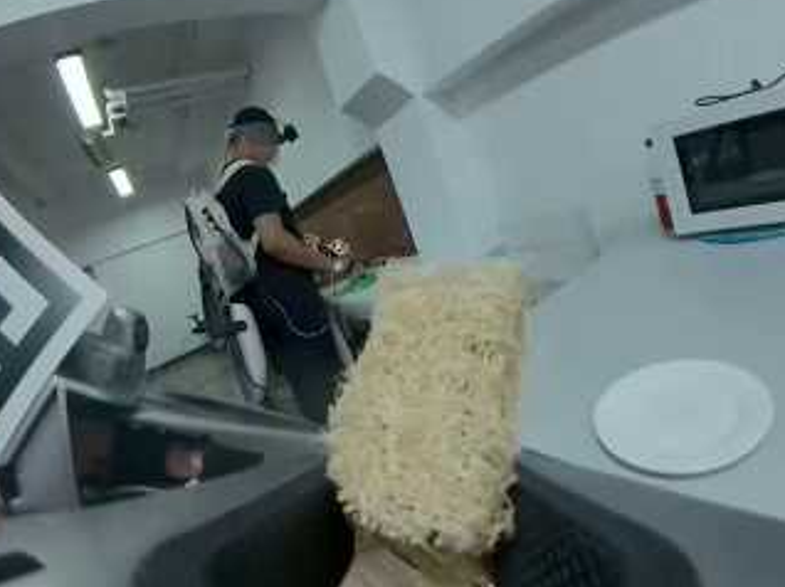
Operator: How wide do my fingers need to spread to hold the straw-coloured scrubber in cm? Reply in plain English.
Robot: Around 5.1 cm across.
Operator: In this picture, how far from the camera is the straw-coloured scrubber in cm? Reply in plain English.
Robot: Close to 9.8 cm.
